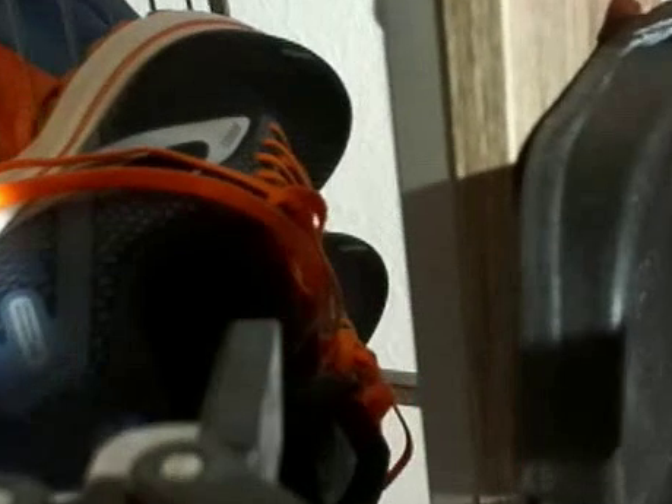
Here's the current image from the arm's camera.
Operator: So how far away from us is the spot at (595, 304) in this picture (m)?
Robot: 0.217 metres.
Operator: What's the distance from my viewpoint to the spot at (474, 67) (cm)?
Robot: 19.9 centimetres.
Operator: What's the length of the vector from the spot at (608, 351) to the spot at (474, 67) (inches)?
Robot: 2.6 inches.
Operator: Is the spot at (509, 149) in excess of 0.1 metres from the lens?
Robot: Yep.
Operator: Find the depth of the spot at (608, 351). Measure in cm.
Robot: 22.0 centimetres.
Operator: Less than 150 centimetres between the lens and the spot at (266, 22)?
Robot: Yep.
